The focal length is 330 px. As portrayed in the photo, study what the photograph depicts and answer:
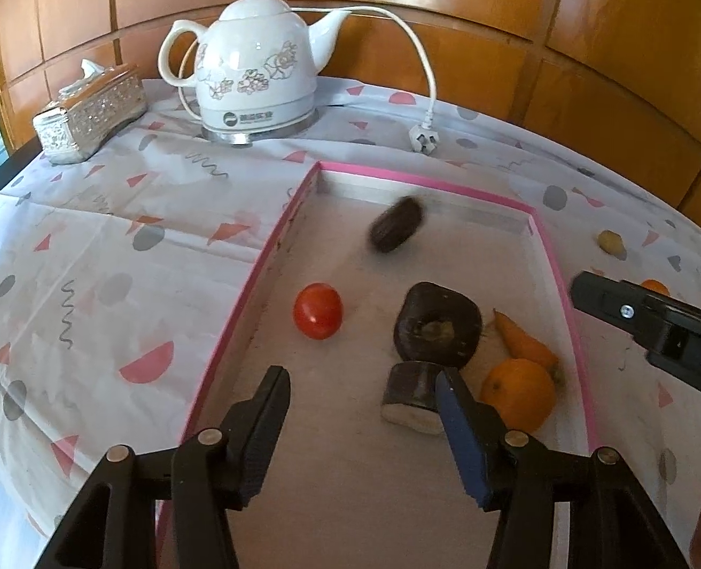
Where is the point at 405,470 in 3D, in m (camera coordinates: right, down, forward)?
(0.025, 0.087, 0.134)

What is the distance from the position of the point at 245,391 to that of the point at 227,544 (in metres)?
0.112

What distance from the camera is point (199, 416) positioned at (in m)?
0.120

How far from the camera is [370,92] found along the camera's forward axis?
15.24 inches

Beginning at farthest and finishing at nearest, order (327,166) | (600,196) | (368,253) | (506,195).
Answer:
(600,196) > (506,195) > (327,166) > (368,253)

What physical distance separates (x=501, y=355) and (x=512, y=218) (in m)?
0.125

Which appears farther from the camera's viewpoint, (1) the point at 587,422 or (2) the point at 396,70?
(2) the point at 396,70

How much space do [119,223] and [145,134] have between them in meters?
0.196

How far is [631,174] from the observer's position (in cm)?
36.8

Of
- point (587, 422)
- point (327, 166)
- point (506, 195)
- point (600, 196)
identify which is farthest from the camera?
point (600, 196)

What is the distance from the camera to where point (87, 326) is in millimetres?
169

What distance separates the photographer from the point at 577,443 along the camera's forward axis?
4.97 inches

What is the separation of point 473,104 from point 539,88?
0.347ft

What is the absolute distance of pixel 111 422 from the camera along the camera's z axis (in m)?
0.132

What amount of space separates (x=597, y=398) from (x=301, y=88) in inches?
15.61

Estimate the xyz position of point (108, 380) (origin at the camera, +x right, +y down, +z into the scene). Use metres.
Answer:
(-0.142, 0.055, 0.147)

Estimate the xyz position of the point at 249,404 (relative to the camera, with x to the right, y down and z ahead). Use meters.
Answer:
(-0.031, 0.036, 0.092)

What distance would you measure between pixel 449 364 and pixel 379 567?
10.4 centimetres

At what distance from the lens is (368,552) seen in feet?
0.354

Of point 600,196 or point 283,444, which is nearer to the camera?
point 283,444

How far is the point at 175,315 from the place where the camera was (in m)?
0.183

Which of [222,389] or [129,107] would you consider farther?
[129,107]

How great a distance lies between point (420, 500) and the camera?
0.409ft
